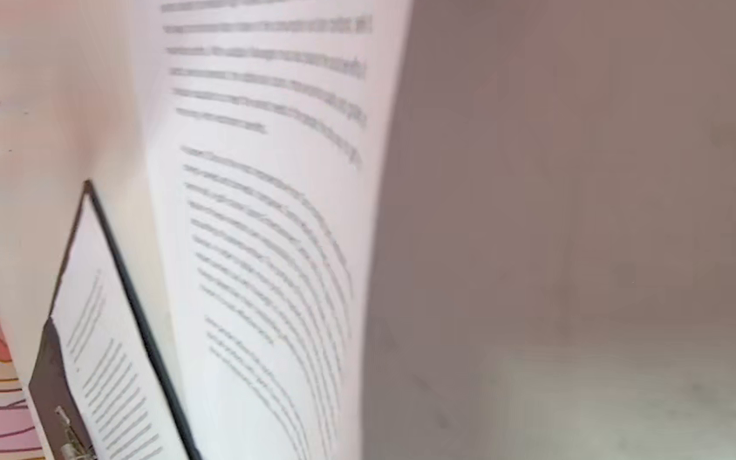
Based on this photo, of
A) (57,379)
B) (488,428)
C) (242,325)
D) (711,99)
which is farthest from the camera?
(57,379)

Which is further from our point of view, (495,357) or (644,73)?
(495,357)

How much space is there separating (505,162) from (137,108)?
17.1 centimetres

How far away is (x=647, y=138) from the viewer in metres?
0.090

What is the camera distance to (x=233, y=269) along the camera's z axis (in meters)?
0.201

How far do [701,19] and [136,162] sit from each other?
0.711 ft

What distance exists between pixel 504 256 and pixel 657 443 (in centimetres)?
3.8

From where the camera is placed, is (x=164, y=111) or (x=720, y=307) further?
(x=164, y=111)

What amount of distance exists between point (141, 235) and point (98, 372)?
0.544 ft

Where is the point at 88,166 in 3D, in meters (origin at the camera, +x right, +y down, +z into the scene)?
(-0.146, -0.031, 0.296)

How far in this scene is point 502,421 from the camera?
0.414 ft

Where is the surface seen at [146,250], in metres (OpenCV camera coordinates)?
(-0.102, 0.009, 0.261)

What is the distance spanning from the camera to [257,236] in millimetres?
182

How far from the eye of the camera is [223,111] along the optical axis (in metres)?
0.179

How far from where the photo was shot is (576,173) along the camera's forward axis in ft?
0.327

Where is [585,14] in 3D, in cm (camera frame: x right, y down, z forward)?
(3.3, -3.1, 9.2)

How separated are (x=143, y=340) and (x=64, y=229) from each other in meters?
0.123

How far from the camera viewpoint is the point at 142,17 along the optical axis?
205mm

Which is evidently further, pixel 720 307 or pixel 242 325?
pixel 242 325

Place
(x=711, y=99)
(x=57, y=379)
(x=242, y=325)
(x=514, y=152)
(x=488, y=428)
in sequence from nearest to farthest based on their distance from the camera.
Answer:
1. (x=711, y=99)
2. (x=514, y=152)
3. (x=488, y=428)
4. (x=242, y=325)
5. (x=57, y=379)

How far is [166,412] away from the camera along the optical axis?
0.283 meters

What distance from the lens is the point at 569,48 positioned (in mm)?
95
